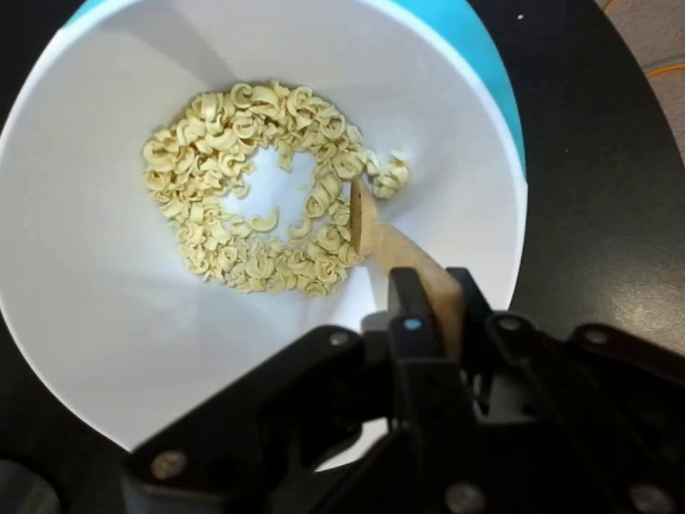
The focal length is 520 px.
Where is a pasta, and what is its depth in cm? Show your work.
Position in the image: (216, 143)
Edges: (201, 276), (323, 98)
Size in pixels = √((323 - 201)² + (276 - 98)²) = 216 px
Actual size ≈ 17.5 cm
Depth = focal length × actual size / size in pixels = 520 × 17.5 / 216 = 42.1 cm
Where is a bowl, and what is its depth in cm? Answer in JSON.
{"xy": [86, 235], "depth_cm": 34.9}
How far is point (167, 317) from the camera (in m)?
0.40
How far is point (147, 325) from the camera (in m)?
0.38
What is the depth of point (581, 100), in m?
0.41
